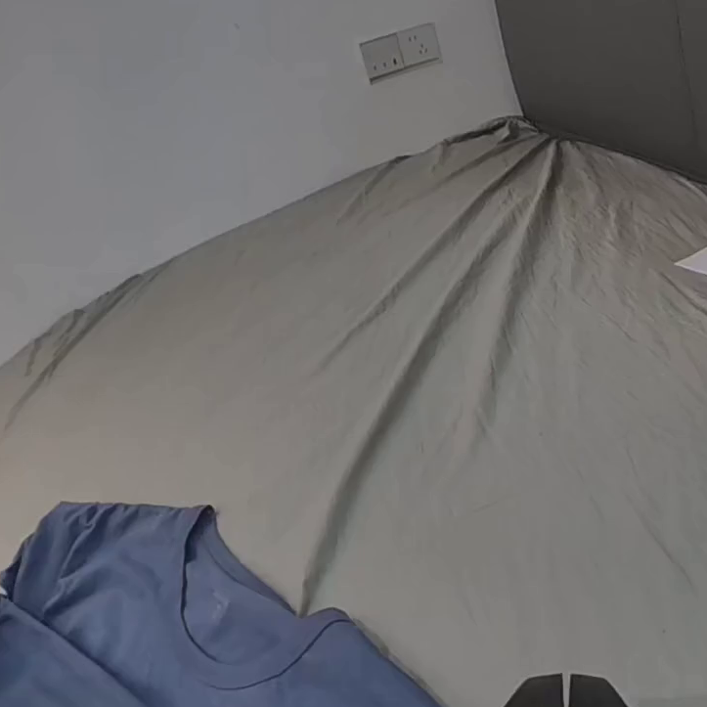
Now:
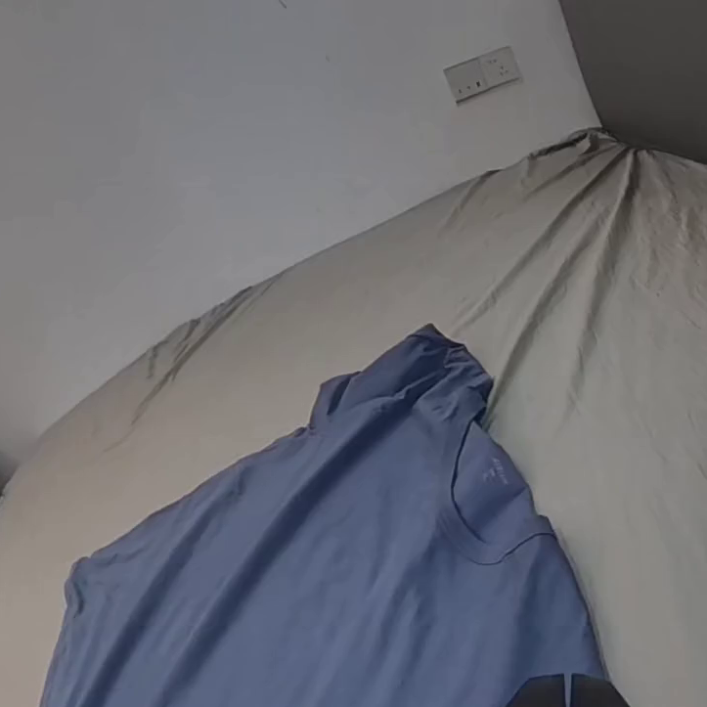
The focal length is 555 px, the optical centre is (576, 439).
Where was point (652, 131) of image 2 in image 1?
[580, 122]
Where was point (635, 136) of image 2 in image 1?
[559, 126]
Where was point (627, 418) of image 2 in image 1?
[550, 451]
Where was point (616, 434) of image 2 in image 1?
[537, 472]
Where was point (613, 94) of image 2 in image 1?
[540, 80]
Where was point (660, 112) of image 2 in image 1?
[590, 101]
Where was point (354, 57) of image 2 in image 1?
[266, 26]
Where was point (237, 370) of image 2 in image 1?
[111, 370]
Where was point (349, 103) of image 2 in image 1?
[256, 76]
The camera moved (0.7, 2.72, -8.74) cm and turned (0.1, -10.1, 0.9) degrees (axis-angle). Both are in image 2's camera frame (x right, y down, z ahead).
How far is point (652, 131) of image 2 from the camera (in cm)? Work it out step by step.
Same point in image 1: (580, 122)
Lens distortion: too large to triangulate
Depth by eye ≈ 102.5 cm
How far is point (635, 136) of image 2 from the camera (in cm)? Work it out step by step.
Same point in image 1: (559, 126)
Lens distortion: too large to triangulate
Depth by eye ≈ 112.1 cm
